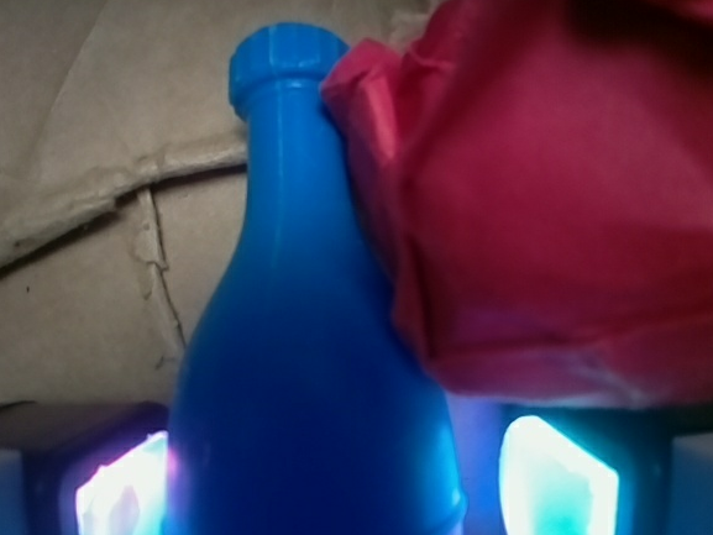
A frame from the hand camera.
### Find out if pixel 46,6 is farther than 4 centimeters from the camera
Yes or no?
Yes.

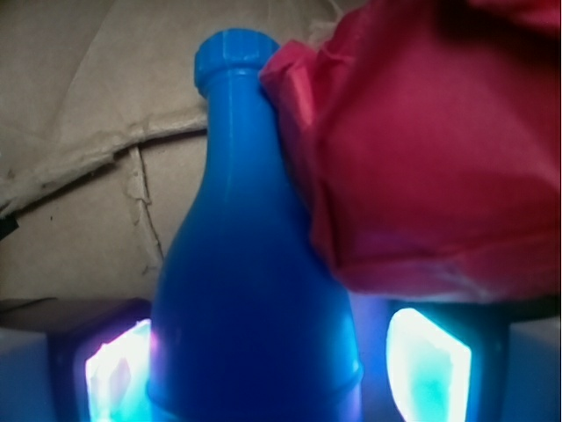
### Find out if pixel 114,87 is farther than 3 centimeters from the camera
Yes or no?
Yes.

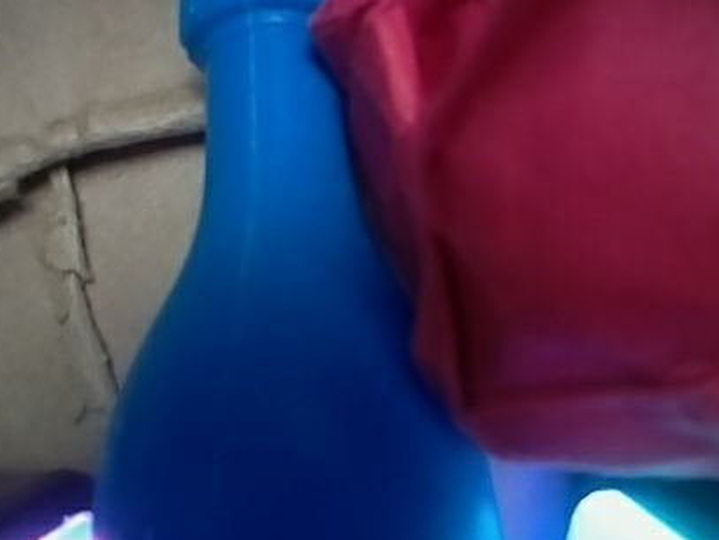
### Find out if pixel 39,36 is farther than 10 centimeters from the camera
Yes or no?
No.

